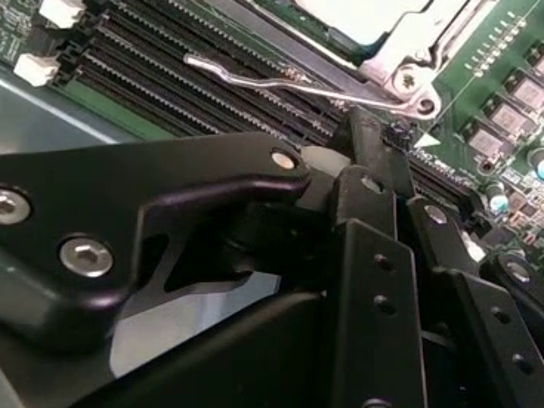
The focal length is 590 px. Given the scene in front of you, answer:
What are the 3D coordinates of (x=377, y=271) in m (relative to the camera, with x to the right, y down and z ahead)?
(0.016, 0.010, 0.089)

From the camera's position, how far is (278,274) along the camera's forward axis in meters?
0.112

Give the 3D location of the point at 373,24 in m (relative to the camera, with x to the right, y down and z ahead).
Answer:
(0.029, -0.051, 0.164)

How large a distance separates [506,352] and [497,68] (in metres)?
0.118

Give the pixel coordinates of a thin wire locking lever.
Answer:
[257,82]

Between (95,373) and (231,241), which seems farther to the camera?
(231,241)

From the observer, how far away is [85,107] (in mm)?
195

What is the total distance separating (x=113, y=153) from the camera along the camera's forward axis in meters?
0.092

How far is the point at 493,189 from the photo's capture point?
195 mm

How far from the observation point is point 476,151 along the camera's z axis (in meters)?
0.192

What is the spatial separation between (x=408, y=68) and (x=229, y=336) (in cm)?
11.9

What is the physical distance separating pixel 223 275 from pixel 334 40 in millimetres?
94

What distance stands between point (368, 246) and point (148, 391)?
0.043 m

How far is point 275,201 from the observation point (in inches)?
4.19

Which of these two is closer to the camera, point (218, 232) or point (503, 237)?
point (218, 232)

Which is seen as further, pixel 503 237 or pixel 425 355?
pixel 503 237

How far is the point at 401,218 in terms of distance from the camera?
12.1 centimetres

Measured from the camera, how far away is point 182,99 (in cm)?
18.8
